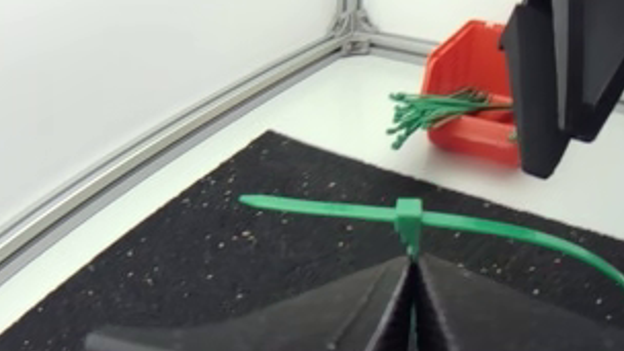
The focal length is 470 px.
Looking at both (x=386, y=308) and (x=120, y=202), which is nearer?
(x=386, y=308)

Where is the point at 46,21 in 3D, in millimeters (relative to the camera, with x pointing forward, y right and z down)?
(442, -307, -160)

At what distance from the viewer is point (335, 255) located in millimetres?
433

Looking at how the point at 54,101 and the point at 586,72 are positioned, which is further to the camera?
the point at 54,101

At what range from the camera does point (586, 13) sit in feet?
0.428

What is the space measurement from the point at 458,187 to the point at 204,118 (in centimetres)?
35.7

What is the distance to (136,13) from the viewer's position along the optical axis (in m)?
0.542

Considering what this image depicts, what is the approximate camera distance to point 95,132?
0.549 meters

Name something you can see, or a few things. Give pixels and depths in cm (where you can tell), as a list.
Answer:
- red box [458,62]: 61.9 cm
- tie [413,220]

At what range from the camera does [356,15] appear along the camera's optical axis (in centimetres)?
87.2

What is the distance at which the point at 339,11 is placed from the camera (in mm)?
882

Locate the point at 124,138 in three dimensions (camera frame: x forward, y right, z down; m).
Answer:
(0.590, -0.255, -0.045)

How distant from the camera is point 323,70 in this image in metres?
0.832

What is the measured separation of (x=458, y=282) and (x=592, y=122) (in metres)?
0.083

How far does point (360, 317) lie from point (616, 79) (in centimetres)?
12.2

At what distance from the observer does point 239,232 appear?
0.468 m

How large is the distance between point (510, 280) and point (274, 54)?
563mm

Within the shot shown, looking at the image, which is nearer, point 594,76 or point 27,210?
point 594,76
